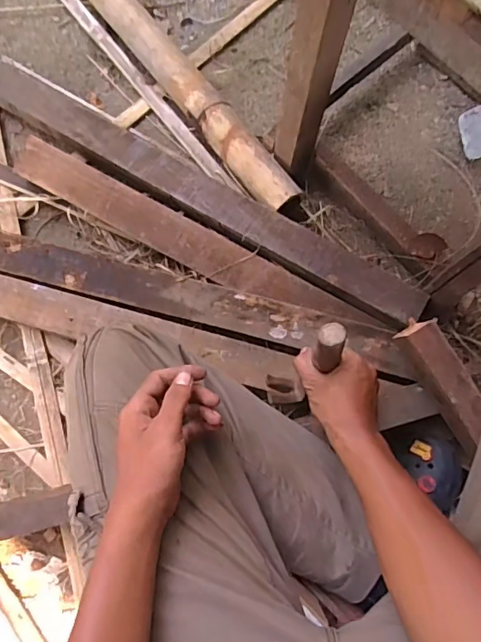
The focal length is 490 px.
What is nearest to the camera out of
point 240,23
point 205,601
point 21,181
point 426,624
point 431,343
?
point 426,624

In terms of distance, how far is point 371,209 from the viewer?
766 mm

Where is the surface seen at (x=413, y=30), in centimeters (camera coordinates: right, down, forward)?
(15.3, -25.7, 43.7)

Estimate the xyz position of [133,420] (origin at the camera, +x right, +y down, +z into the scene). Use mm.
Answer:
(-91, 85, 418)

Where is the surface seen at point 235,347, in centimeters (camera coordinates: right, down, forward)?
(-0.6, 3.7, 69.3)

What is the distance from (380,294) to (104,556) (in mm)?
497

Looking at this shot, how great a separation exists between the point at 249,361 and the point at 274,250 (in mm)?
165

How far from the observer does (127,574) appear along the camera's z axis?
0.36 m

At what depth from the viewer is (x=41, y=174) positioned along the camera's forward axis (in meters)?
0.74

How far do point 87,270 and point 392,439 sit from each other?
49.4 centimetres

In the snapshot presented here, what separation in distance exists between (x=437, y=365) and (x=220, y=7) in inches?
31.30

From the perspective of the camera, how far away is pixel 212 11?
0.94 metres

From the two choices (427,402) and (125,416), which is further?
(427,402)

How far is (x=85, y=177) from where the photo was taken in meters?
0.74

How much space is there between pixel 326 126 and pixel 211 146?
0.21 metres

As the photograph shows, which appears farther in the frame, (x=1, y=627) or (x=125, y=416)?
(x=1, y=627)

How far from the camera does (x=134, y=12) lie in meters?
0.82

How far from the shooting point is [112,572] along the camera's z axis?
35.7 centimetres

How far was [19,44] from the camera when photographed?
0.88 m

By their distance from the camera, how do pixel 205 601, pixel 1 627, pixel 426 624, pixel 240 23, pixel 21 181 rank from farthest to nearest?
pixel 240 23 > pixel 21 181 > pixel 1 627 > pixel 205 601 > pixel 426 624

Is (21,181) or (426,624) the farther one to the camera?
(21,181)

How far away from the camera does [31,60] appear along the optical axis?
872 mm

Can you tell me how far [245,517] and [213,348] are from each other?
10.57 inches
